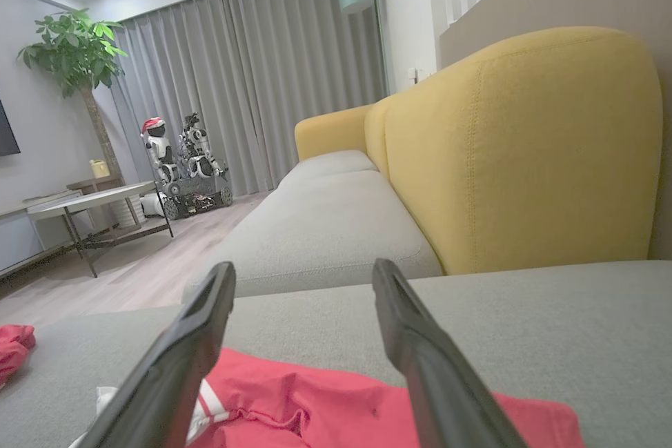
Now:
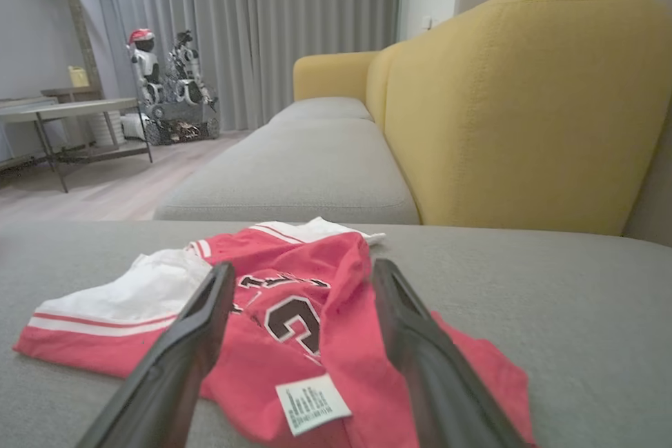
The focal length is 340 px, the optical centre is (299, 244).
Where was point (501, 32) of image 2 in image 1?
[484, 88]
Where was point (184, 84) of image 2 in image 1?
[196, 161]
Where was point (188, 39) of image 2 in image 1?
[195, 120]
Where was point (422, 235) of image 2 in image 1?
[445, 287]
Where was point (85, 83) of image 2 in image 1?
[106, 173]
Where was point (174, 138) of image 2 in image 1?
[191, 210]
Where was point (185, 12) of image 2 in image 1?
[190, 98]
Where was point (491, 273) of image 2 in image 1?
[522, 324]
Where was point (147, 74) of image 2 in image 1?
[161, 157]
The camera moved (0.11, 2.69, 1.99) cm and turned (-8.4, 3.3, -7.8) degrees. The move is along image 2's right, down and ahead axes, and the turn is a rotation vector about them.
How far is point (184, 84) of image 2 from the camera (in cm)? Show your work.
Same point in image 1: (196, 161)
Lens distortion: small
Corrected for the turn = (196, 161) rotated by (8.4, -3.3, 7.8) degrees = (185, 88)
Shift in y = 88 - 84 = 4 px, too small to triangulate
Estimated depth ~ 319.9 cm
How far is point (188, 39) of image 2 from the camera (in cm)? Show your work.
Same point in image 1: (195, 120)
Lens distortion: small
Corrected for the turn = (195, 120) rotated by (8.4, -3.3, 7.8) degrees = (188, 41)
Shift in y = 41 - 39 = 2 px, too small to triangulate
Estimated depth ~ 315.4 cm
